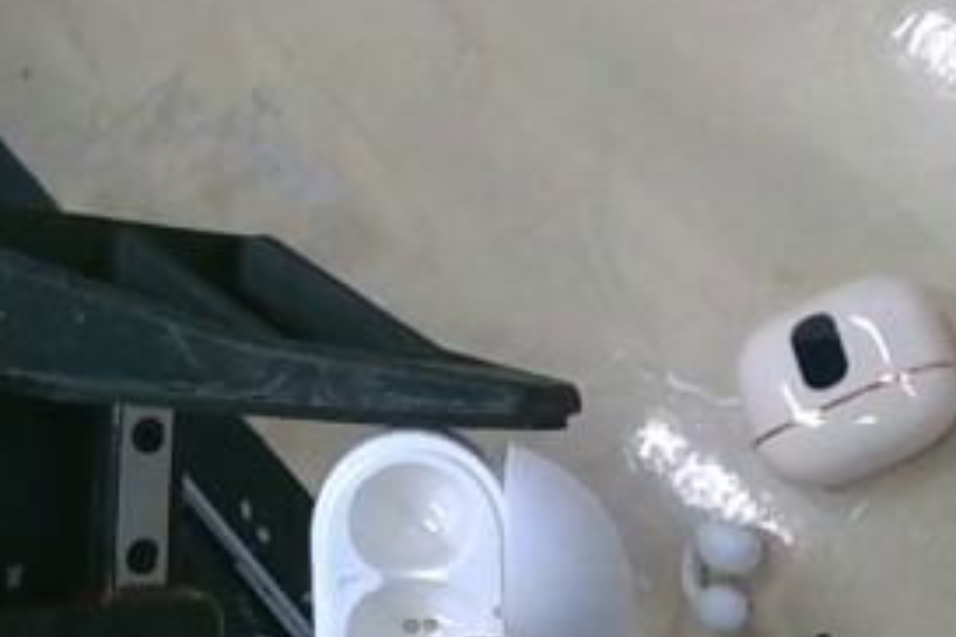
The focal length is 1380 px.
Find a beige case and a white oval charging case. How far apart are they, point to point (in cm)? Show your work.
Beige case: at (821, 428), depth ≈ 32.6 cm
White oval charging case: at (439, 551), depth ≈ 16.4 cm
Difference across the image ≈ 6.7 cm
Depth difference = 32.6 - 16.4 = 16.2 cm
Distance = √(difference across the image² + depth difference²) = √(6.7² + 16.2²) = 17.5 cm
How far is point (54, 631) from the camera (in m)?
0.203
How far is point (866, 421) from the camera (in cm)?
32.1
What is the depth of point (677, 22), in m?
0.381
